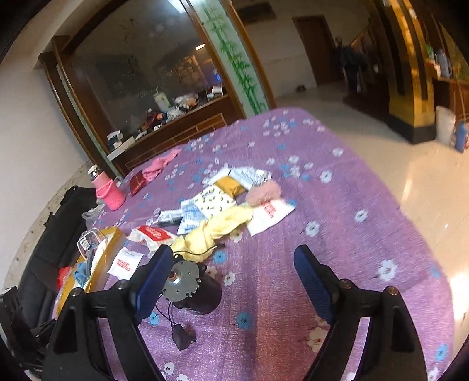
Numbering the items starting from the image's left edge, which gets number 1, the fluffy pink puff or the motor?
the motor
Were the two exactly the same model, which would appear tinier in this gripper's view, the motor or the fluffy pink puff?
the fluffy pink puff
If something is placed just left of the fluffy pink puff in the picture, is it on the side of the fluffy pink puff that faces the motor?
yes
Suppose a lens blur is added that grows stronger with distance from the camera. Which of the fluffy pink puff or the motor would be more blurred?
the fluffy pink puff
